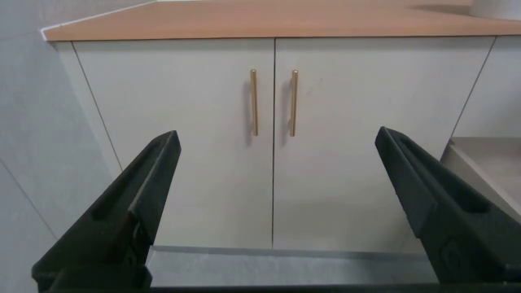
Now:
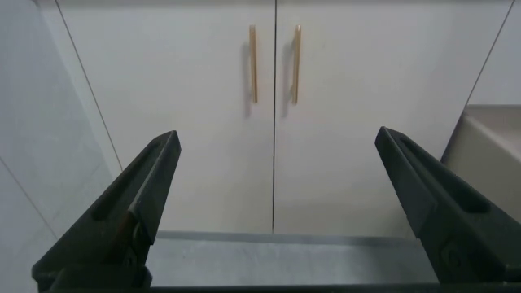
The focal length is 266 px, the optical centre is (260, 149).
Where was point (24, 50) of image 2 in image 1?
[44, 91]
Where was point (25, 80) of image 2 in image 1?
[45, 118]
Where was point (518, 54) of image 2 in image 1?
[498, 92]
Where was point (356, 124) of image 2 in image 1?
[350, 151]
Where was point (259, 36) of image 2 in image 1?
[259, 75]
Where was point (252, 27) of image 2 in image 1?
[253, 71]
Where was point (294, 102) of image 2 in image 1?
[292, 135]
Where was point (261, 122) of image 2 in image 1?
[261, 150]
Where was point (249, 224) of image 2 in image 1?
[250, 239]
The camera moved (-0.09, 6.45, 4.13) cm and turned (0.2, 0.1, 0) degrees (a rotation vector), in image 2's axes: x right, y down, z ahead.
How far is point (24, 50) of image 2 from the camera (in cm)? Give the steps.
In image 1: (44, 91)
Lens distortion: small
Without the rotation = (44, 91) rotated by (-0.2, -0.1, 0) degrees = (43, 92)
Parallax in y = 92 - 50 = 42 px
Pixels from centre = 92 - 149 = -57 px
Depth = (focal length * move down - pixels from centre * move ahead) / parallax = (266 * 6.45 - (-57) * 4.13) / 42 = (1715.7 - (-235.41)) / 42 = 1951.11 / 42 = 46.5 cm
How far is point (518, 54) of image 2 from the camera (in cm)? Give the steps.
In image 1: (498, 92)
Lens distortion: small
Without the rotation = (498, 92) rotated by (-0.2, -0.1, 0) degrees = (497, 93)
Parallax in y = 93 - 54 = 39 px
Pixels from centre = 93 - 149 = -56 px
Depth = (focal length * move down - pixels from centre * move ahead) / parallax = (266 * 6.45 - (-56) * 4.13) / 39 = (1715.7 - (-231.28)) / 39 = 1946.98 / 39 = 49.9 cm
